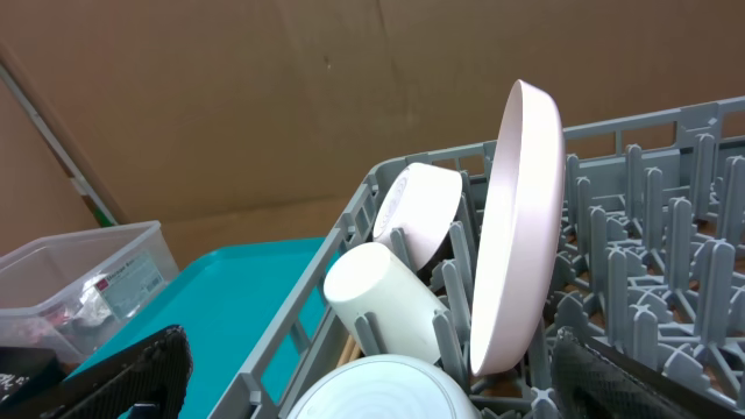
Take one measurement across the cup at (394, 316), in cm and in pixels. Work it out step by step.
Physical size ≈ 10.2 cm
Edge pixels: (338, 260), (436, 358)
Size in the image = sqrt((436 - 338)^2 + (358 - 260)^2) = 139 px
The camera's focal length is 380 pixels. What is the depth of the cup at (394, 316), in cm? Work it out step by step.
Distance from the camera = focal length * physical size / size in the image = 380 * 10.2 / 139 = 27.9 cm
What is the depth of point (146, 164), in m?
0.842
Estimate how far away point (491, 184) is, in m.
0.325
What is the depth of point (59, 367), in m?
0.414
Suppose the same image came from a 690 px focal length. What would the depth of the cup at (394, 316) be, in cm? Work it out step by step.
Distance from the camera = focal length * physical size / size in the image = 690 * 10.2 / 139 = 50.6 cm
